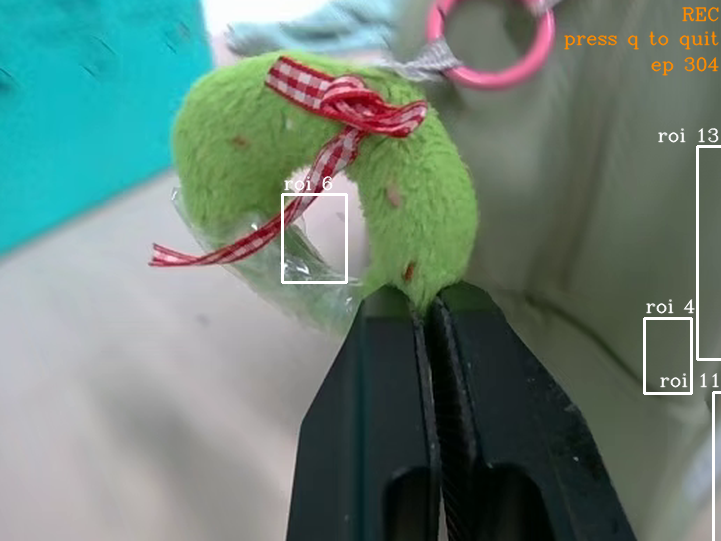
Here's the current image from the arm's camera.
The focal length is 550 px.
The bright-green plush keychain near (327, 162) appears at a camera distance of 4 inches.
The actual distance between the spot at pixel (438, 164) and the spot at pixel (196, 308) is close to 7 inches.
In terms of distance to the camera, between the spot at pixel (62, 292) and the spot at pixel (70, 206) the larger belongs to the spot at pixel (70, 206).
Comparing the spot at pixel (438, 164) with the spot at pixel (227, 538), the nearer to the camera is the spot at pixel (438, 164).
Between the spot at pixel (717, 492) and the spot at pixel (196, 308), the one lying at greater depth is the spot at pixel (196, 308).
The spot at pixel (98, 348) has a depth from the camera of 9 inches.
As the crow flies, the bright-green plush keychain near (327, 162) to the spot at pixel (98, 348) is 6 inches.
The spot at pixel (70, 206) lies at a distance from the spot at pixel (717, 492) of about 12 inches.
